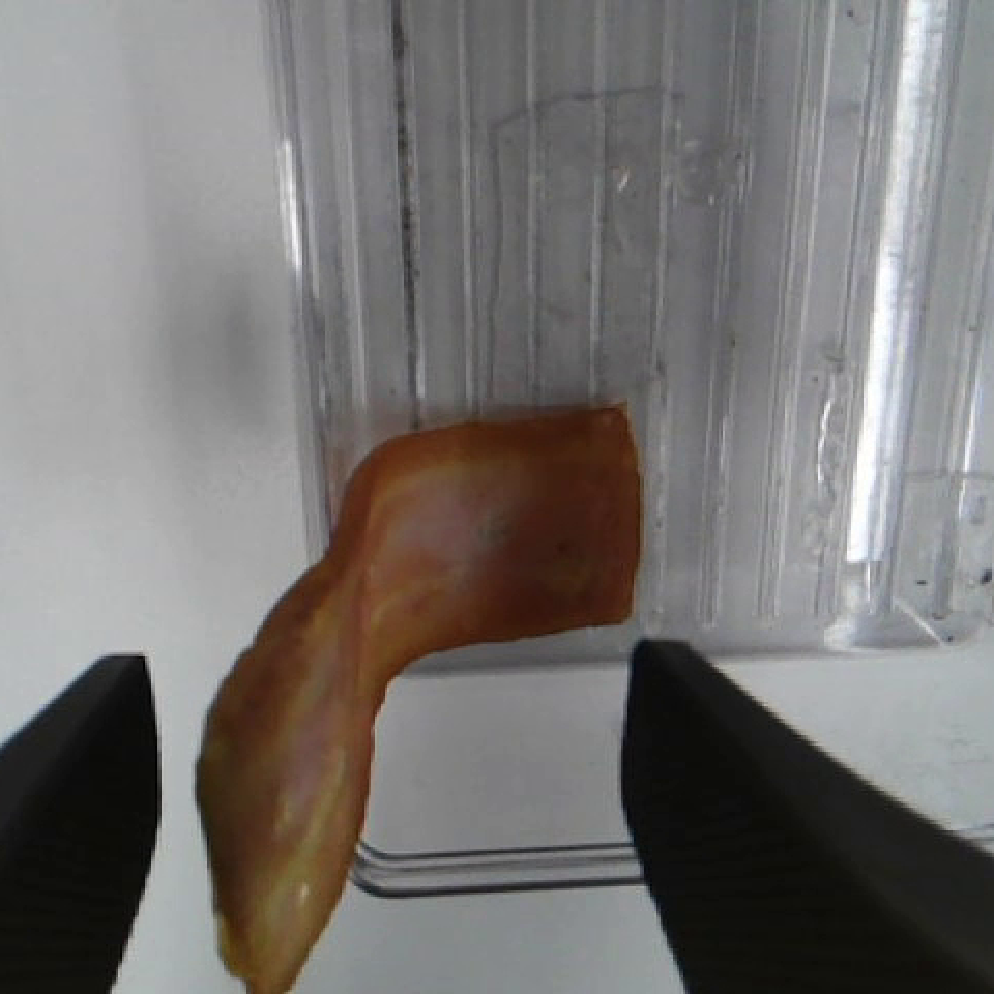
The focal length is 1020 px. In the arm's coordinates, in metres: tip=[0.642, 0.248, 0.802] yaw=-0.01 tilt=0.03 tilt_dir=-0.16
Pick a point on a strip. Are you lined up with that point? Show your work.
Strip: at (440, 570)
Where the gripper would land: (374, 596)
Gap right in the image ≈ 0.013 m
Gap up in the image ≈ -0.013 m (measured in the arm's xy plane; from this camera angle, the point appears above the landing spot)
Image right, in the arm's axes = (cos(yaw), sin(yaw)) = (cos(-0.01), sin(-0.01)) = (1.000, -0.010)
Image up, in the arm's axes = (-sin(yaw), cos(yaw)) = (0.010, 1.000)
Move = gap right · image right + gap up · image up = 0.013 · (1.000, -0.010) + (-0.013) · (0.010, 1.000) = (0.013, -0.013) m
Target = tip + move = (0.642, 0.248) + (0.013, -0.013) = (0.655, 0.235) m
Length of the move = √(0.013² + (-0.013)²) = 0.018 m
Lined up (within 0.02 m)? 0.018 < 0.02, so yes
